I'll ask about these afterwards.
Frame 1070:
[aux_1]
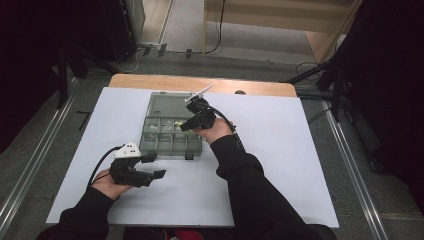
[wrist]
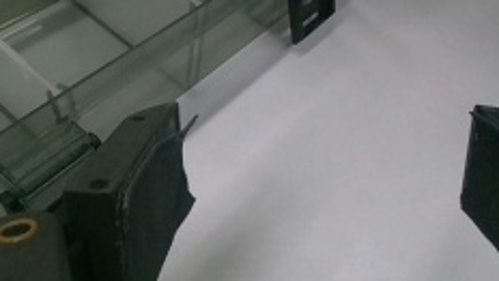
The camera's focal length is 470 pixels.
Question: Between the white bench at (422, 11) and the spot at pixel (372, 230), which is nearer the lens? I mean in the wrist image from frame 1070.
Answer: The spot at pixel (372, 230)

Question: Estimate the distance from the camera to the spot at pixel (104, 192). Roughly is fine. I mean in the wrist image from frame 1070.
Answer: 7 cm

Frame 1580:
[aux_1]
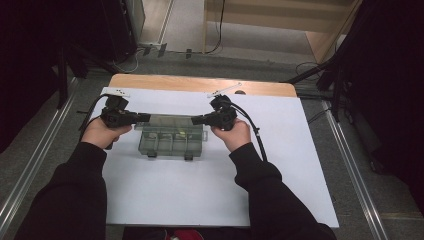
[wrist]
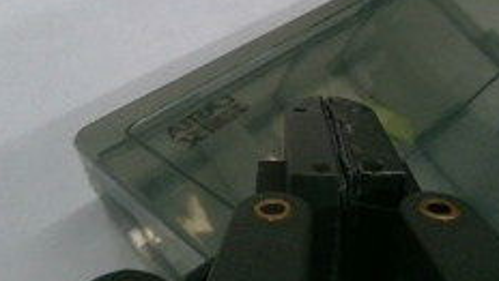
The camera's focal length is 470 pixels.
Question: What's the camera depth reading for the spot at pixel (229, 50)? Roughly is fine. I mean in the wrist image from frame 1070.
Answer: 17 cm

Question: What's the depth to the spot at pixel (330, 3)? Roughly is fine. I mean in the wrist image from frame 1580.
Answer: 27 cm

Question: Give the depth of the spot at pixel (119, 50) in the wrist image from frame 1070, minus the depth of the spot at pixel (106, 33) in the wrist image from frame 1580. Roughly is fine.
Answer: -5 cm

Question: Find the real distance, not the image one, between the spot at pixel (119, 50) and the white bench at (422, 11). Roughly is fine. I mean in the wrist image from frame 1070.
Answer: 14 cm

